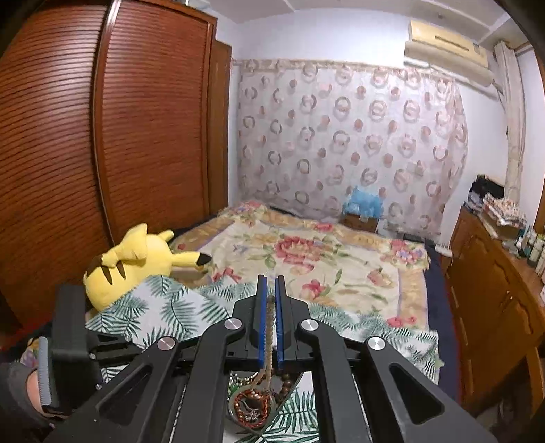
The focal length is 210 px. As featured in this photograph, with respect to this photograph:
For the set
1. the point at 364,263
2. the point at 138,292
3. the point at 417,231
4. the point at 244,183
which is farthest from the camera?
the point at 244,183

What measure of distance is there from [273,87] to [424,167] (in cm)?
162.7

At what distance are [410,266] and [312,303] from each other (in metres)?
0.67

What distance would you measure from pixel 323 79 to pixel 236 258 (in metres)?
1.74

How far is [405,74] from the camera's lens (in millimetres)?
1270

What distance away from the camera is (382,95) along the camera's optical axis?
146.2cm

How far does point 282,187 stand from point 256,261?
132.2cm

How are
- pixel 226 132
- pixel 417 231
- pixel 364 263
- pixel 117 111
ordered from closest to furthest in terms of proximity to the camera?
1. pixel 117 111
2. pixel 364 263
3. pixel 417 231
4. pixel 226 132

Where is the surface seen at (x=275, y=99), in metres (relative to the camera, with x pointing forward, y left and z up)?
(1.895, -0.031, 1.223)

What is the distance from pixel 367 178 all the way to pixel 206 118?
1463 mm

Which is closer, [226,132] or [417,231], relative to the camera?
[417,231]

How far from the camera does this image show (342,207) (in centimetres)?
203.4

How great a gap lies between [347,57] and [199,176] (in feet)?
5.59

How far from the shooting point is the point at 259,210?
1.52 metres

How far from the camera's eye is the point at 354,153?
1.80 meters

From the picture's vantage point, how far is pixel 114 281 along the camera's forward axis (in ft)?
1.88

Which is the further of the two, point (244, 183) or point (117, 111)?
point (244, 183)

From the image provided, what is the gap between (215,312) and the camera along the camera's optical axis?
15.85 inches

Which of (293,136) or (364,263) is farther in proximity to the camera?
(293,136)

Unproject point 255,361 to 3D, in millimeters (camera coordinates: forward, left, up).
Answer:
(61, 6, -48)

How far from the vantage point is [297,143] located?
6.511 feet

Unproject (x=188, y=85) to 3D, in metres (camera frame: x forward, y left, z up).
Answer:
(0.989, 0.480, 0.790)

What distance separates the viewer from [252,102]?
2.00m
